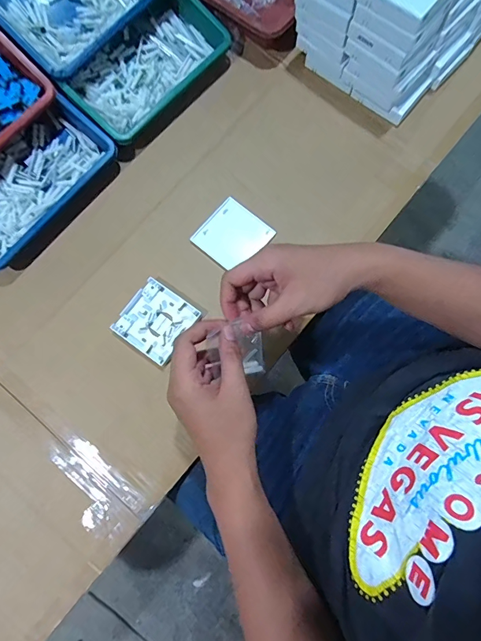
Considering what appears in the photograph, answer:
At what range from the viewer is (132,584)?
1098 millimetres

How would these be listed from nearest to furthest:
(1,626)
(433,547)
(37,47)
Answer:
1. (433,547)
2. (1,626)
3. (37,47)

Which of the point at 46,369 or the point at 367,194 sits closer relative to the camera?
the point at 46,369

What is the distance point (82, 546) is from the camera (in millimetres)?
456

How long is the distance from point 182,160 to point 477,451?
0.49 m

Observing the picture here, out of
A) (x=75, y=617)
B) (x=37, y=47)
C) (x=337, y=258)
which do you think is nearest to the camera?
(x=337, y=258)

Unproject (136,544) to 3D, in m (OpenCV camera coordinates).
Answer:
(-0.310, 0.668, 1.123)

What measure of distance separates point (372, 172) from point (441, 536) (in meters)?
0.47

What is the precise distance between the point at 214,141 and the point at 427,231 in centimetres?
101.5

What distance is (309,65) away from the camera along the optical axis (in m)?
0.57

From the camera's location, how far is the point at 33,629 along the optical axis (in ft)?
1.41

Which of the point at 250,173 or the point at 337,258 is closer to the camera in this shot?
the point at 337,258

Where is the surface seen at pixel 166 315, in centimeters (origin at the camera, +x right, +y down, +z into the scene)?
(-9.9, -0.7, 50.3)

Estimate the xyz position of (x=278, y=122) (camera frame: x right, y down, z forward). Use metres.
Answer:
(0.056, -0.291, 0.554)

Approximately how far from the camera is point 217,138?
1.784ft

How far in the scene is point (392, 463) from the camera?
1.002 ft

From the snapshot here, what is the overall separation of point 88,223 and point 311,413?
0.39 meters

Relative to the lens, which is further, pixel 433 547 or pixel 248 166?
pixel 248 166

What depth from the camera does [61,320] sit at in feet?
1.64

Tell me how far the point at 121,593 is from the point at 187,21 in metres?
1.37

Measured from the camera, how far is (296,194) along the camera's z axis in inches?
21.85

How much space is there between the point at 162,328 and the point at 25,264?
0.22 metres

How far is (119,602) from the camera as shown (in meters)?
1.08
